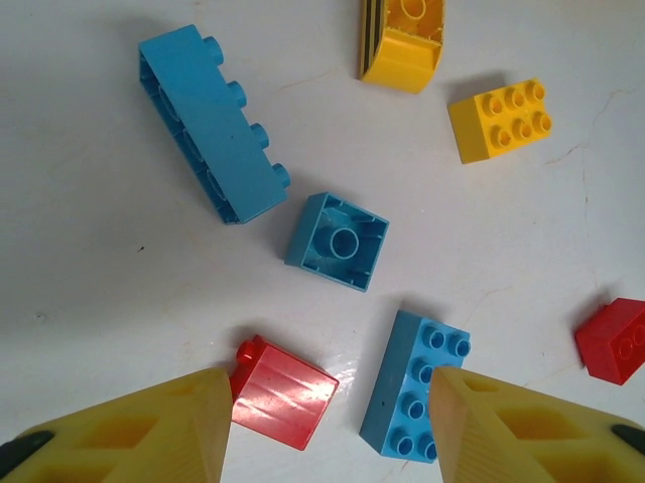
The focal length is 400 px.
Question: To be placed on the short blue brick at column 415, row 397, does the long blue brick at column 212, row 141 have to go down or up in the frame?
Answer: Down

Question: how far and which way, in camera directions (left/right, up/down, forward/back), is the loose red brick at column 285, row 390 from the short blue brick at column 415, row 397?
Answer: Left by 5.6 cm, up by 1.0 cm and back by 1.8 cm

Question: in the frame, does the long blue brick at column 212, row 141 sit left or right of the small blue brick at column 336, row 242?
Answer: Left

Question: In the displayed image, does the small blue brick at column 336, row 242 lie down or up relative to the loose red brick at column 285, row 390?
Answer: Up

Question: Would a finger opening of 8.4 cm be too small for the loose red brick at column 285, row 390? Yes or no?
Answer: No

